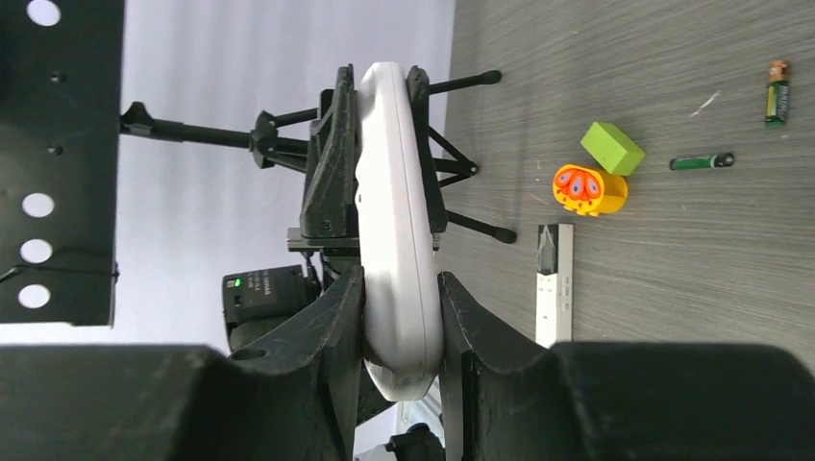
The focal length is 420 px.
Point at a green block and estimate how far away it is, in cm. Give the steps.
Position in the image: (618, 154)
Endpoints: (589, 128), (633, 168)
Size in pixels = √((633 − 589)² + (168 − 128)²) = 59 px
True size ≈ 5.4 cm
Depth = focal length × true size ÷ size in pixels = 420 × 5.4 ÷ 59 = 38.4 cm
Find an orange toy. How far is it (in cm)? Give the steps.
Position in the image: (589, 191)
Endpoints: (553, 185), (627, 198)
Size in pixels = √((627 − 553)² + (198 − 185)²) = 75 px
True size ≈ 6.9 cm
Depth = focal length × true size ÷ size in pixels = 420 × 6.9 ÷ 75 = 38.6 cm
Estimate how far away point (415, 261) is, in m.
0.12
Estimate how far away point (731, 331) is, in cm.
29.5
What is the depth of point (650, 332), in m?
0.35
